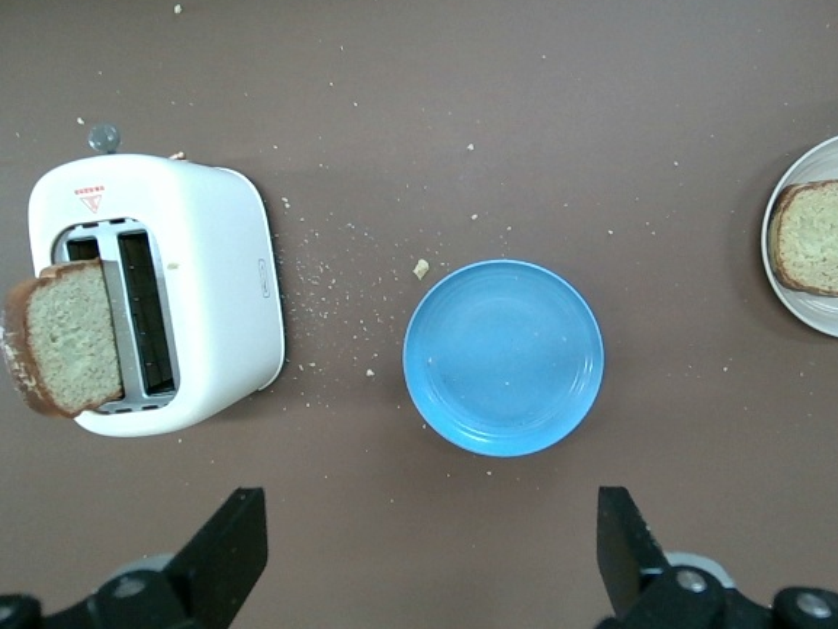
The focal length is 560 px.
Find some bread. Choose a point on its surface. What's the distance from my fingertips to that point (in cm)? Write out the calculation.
Where the fingertips would meet: at (434, 499), depth: about 16.4 cm
Bread: at (55, 339), depth: about 38.2 cm
Forward = object depth - fingertip depth = 38.2 - 16.4 = 21.8 cm
Right of the fingertips: about -27.3 cm
Down from the fingertips: about -2.6 cm
Distance = sqrt(forward^2 + right^2 + down^2) = sqrt(21.8^2 + (-27.3)^2 + (-2.6)^2) = 35.0 cm
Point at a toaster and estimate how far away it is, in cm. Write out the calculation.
Pixel: (176, 228)
Opposite edges: (133, 155), (187, 425)
Apparent span = sqrt((187 - 133)^2 + (425 - 155)^2) = 275 px
True span: about 21.2 cm
Distance = focal length * true span / apparent span = 560 * 21.2 / 275 = 43.2 cm
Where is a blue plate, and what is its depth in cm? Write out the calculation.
Pixel: (504, 345)
Opposite edges: (404, 358), (603, 358)
Apparent span = 603 - 404 = 199 px
True span: about 19.6 cm
Distance = focal length * true span / apparent span = 560 * 19.6 / 199 = 55.2 cm
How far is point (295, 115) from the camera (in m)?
0.568
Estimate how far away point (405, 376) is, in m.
0.560
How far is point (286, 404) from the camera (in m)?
0.597
